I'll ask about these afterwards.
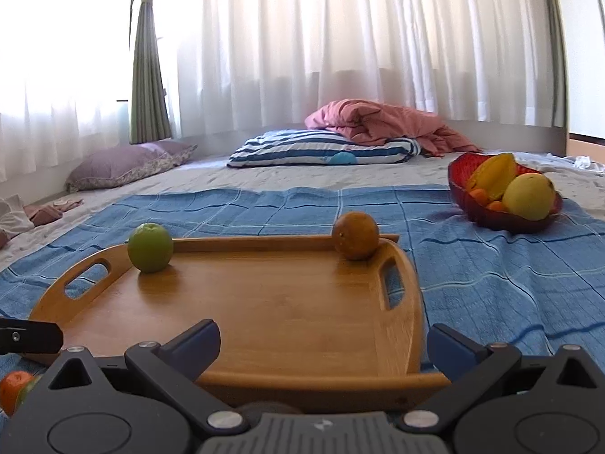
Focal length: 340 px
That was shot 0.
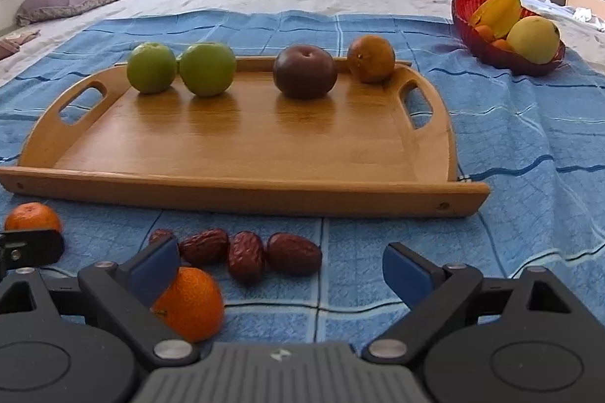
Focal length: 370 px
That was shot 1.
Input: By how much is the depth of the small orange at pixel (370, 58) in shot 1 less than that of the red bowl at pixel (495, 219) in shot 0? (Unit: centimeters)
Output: 9.0 centimetres
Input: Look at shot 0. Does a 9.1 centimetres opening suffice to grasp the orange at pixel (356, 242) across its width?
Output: Yes
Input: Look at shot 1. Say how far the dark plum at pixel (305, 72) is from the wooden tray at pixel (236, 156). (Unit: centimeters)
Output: 11.6 centimetres
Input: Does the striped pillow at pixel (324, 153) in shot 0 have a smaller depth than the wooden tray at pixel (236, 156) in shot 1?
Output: No
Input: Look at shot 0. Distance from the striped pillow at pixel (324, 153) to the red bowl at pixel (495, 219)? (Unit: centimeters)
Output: 78.7 centimetres
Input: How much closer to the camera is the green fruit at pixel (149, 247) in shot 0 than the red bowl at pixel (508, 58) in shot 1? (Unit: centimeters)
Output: 10.9 centimetres
